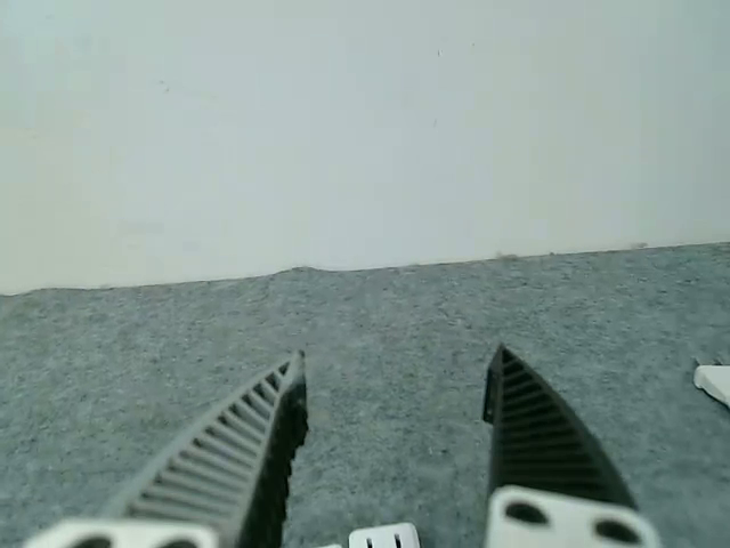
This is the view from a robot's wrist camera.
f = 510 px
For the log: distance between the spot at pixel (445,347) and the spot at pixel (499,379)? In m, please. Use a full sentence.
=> Going straight from the spot at pixel (445,347) to the spot at pixel (499,379) covers 0.244 metres.
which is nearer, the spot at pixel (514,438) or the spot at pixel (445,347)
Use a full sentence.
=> Of the spot at pixel (514,438) and the spot at pixel (445,347), the one in front from the camera's view is the spot at pixel (514,438).
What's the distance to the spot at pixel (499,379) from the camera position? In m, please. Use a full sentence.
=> From the look of it, the spot at pixel (499,379) is 0.115 metres from the camera.
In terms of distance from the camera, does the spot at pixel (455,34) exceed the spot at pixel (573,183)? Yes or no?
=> No
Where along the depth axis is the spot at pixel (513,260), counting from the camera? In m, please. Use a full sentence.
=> From the viewpoint of this photo, the spot at pixel (513,260) is 0.455 metres away.
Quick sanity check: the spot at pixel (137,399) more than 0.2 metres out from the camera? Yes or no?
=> Yes
